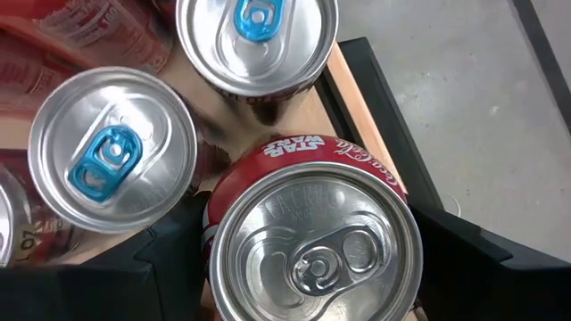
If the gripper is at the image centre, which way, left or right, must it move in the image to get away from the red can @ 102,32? right
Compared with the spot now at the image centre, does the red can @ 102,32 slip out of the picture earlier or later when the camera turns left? later
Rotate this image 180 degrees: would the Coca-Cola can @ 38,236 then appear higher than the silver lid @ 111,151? yes
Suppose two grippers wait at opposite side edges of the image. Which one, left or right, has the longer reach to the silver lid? right
